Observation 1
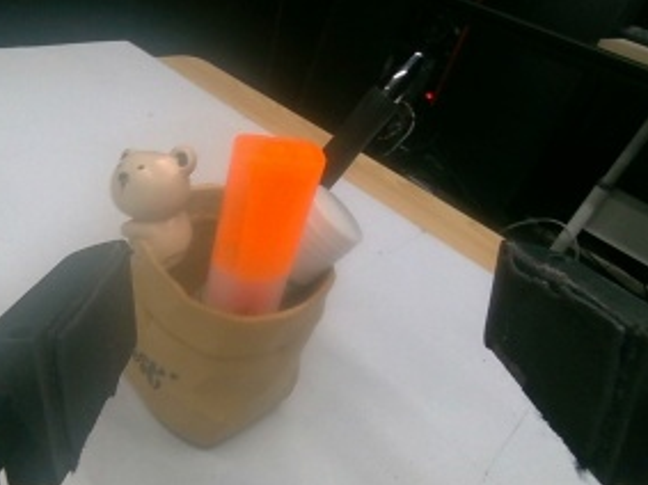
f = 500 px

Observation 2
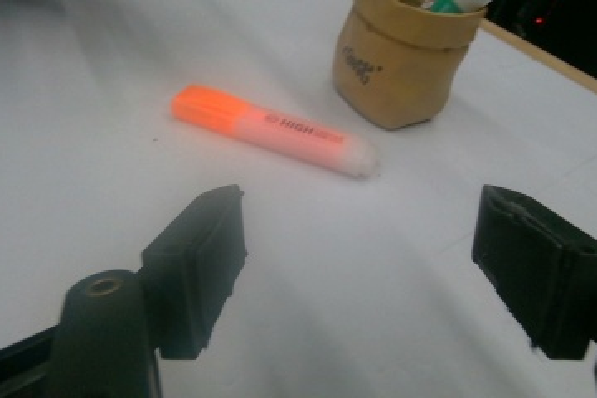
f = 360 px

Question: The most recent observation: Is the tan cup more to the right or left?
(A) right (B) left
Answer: A

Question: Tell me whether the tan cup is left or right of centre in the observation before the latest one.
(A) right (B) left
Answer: B

